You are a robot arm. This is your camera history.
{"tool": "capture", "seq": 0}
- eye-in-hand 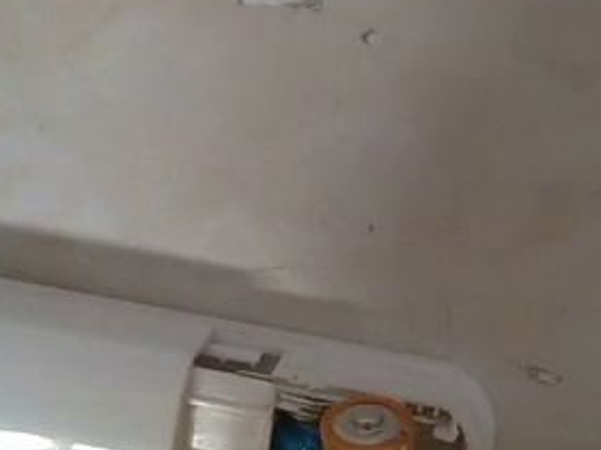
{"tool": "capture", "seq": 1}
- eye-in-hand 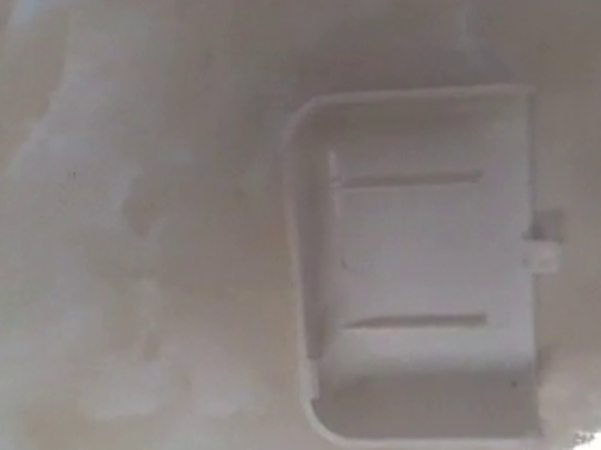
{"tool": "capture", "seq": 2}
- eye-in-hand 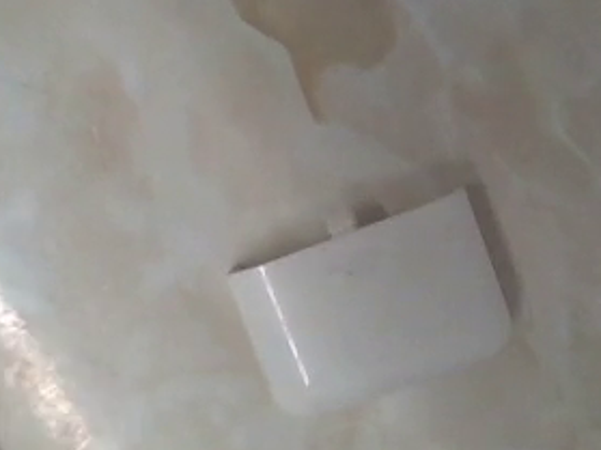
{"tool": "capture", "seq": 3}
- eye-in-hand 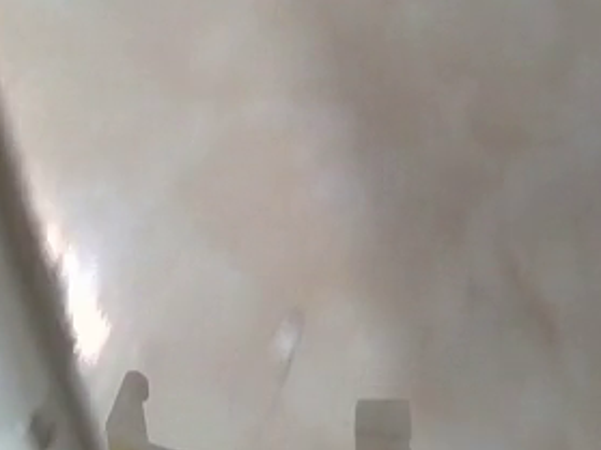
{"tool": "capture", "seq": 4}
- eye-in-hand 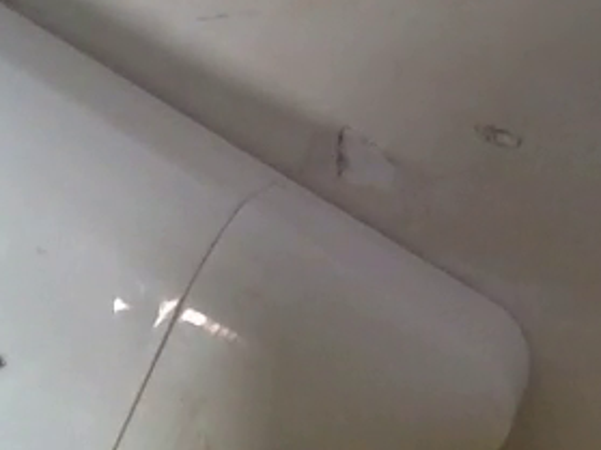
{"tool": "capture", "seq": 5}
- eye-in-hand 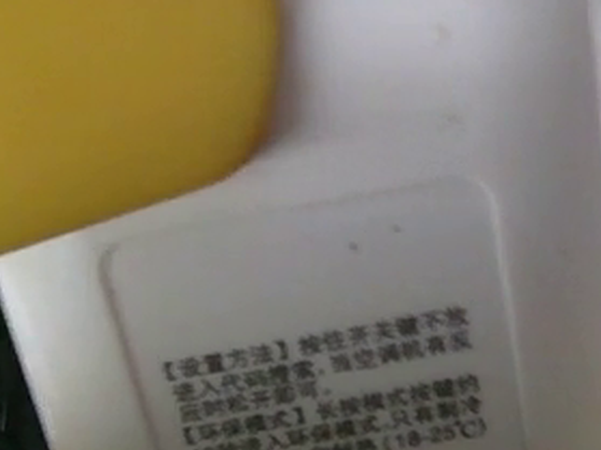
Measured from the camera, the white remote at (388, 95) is 67 millimetres away.
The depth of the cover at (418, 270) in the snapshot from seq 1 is 137 millimetres.
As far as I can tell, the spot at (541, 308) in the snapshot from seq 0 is 102 millimetres from the camera.
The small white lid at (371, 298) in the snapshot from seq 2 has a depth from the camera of 185 millimetres.
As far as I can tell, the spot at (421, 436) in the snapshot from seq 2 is 190 millimetres from the camera.
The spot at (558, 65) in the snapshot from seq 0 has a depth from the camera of 95 millimetres.
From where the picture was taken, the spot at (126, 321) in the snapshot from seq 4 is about 94 millimetres away.
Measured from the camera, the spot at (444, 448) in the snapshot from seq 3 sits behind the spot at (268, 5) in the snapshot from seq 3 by 31 millimetres.
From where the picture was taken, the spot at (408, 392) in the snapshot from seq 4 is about 87 millimetres away.
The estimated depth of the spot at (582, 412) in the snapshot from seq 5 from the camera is 74 millimetres.
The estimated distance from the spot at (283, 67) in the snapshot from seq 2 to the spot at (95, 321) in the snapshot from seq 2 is 70 millimetres.
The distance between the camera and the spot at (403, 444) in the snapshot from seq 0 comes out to 90 millimetres.
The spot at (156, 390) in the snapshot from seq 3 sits 166 millimetres from the camera.
